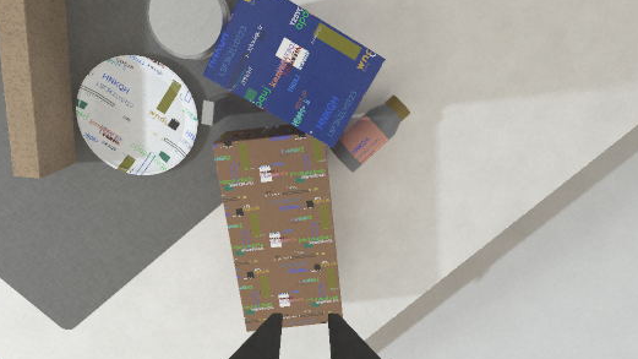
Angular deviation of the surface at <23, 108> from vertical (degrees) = 90°
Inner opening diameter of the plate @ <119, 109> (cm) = 13.7 cm
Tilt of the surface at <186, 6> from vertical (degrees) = 90°
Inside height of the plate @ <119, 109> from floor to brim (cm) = 0.8 cm
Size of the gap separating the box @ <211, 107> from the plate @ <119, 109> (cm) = 2.1 cm
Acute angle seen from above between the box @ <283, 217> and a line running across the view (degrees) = 84°
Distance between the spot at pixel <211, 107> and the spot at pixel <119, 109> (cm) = 15.1 cm
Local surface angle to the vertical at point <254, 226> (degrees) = 90°
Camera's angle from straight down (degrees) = 16°
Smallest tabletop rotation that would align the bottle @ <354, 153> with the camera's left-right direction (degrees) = 44°
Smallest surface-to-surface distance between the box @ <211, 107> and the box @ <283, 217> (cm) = 1.9 cm
